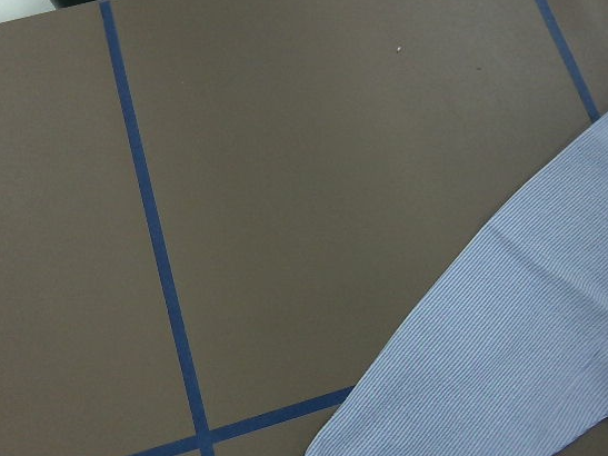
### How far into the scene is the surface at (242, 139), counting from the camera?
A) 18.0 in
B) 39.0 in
A

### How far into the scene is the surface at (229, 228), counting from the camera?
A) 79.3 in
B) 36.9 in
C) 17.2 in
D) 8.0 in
C

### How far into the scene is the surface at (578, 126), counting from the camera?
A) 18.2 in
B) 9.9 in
A

